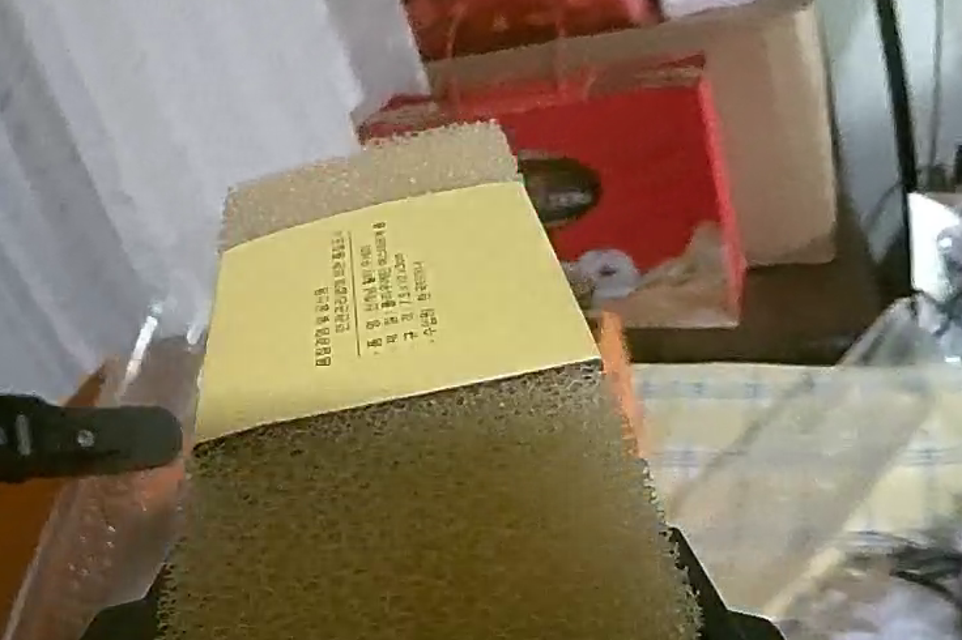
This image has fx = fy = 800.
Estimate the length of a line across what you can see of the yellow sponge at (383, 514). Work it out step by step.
Physical size ≈ 5.9 cm
Edge pixels: (164, 588), (621, 434)
Apparent size = √((621 − 164)² + (588 − 434)²) = 482 px
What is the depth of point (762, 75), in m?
0.64
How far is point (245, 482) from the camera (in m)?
0.10
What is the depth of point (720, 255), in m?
0.67
